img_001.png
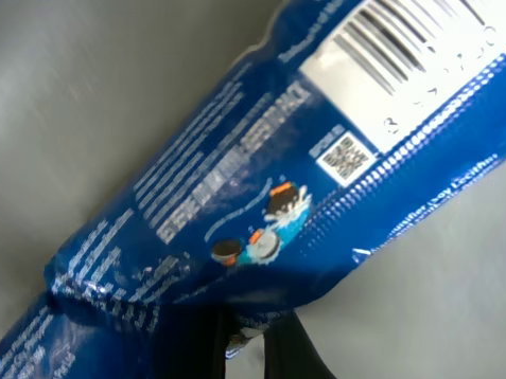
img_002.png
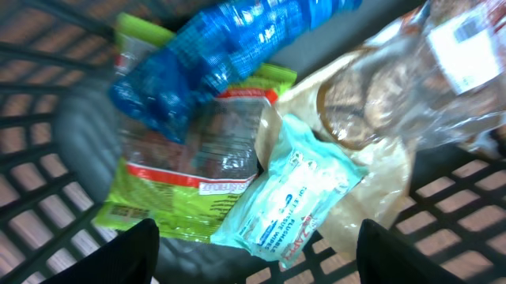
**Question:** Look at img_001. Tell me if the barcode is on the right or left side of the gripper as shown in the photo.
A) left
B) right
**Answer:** B

